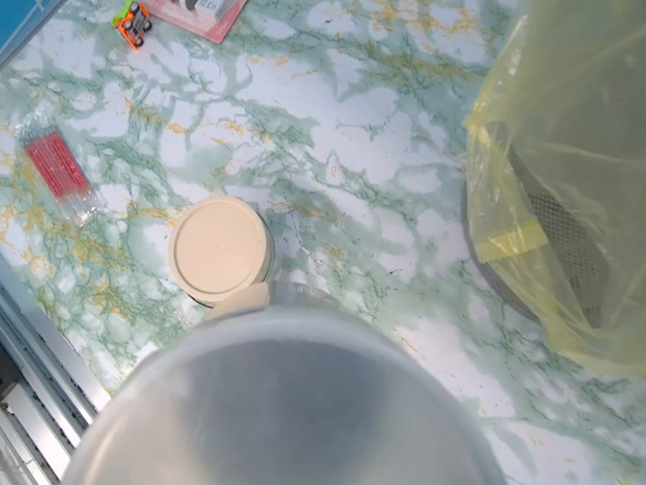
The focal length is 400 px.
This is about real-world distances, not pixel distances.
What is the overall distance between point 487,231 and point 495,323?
6.19 inches

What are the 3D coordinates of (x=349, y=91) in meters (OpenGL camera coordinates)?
(0.025, 0.157, -0.465)

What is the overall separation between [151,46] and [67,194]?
0.205 metres

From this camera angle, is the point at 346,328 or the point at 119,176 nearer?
the point at 346,328

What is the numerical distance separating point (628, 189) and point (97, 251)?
43.5 centimetres

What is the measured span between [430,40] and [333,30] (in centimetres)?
11.0

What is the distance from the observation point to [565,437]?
368 millimetres

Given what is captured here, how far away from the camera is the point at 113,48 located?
1.595 ft

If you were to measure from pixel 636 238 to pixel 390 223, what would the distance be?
0.859ft

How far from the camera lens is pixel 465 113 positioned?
45.5 cm

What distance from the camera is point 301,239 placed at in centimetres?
41.6

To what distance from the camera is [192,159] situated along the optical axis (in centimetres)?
44.2

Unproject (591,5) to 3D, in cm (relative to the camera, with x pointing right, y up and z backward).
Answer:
(10.0, 8.4, -17.5)

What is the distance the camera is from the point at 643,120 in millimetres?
153

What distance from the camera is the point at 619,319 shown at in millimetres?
176

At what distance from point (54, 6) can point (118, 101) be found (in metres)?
0.192

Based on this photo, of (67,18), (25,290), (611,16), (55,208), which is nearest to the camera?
(611,16)

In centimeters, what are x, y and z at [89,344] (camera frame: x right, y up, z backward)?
(-24.5, -10.0, -37.9)

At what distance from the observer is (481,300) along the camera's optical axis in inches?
15.76

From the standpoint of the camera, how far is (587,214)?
18.0cm

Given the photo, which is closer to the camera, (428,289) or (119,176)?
(428,289)

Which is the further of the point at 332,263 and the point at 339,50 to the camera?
the point at 339,50

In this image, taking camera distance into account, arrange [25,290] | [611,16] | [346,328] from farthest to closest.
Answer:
[25,290], [611,16], [346,328]
